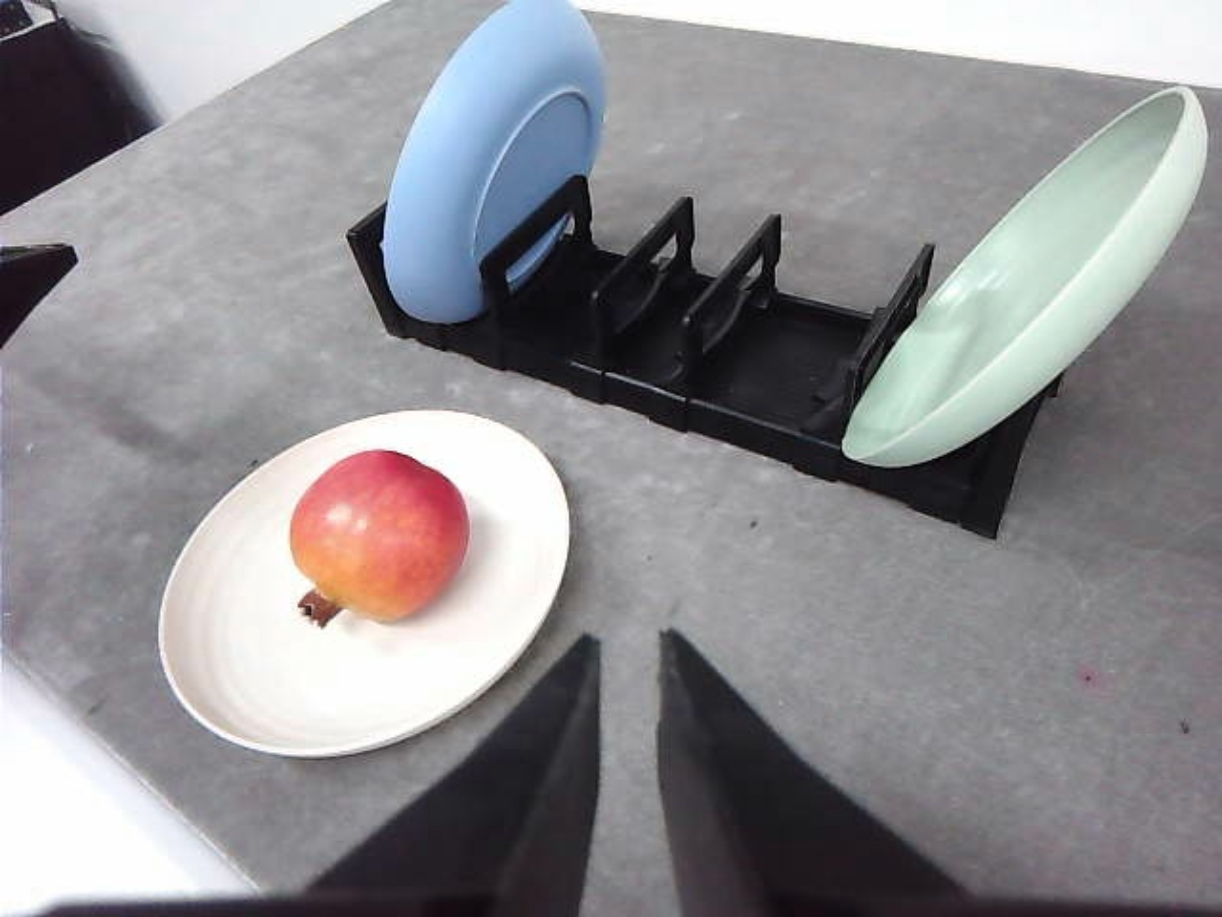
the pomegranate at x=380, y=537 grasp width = 8.0 centimetres
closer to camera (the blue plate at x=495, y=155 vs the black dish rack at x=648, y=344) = the blue plate
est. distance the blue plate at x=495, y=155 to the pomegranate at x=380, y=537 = 20.5 centimetres
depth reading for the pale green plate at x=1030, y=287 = 43.0 centimetres
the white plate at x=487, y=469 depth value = 47.2 centimetres
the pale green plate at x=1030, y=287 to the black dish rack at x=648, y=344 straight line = 21.0 centimetres
